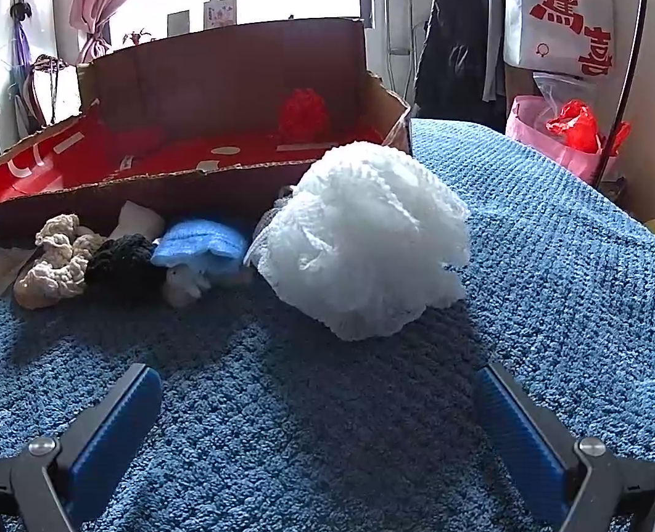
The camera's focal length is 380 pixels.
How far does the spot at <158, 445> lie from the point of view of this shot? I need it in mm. 107 mm
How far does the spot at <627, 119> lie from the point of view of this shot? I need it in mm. 764 mm
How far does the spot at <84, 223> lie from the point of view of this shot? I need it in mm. 223 mm
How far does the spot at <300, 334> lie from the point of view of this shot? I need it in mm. 154 mm
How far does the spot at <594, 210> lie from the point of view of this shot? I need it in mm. 262 mm
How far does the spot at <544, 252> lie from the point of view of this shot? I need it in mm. 194 mm
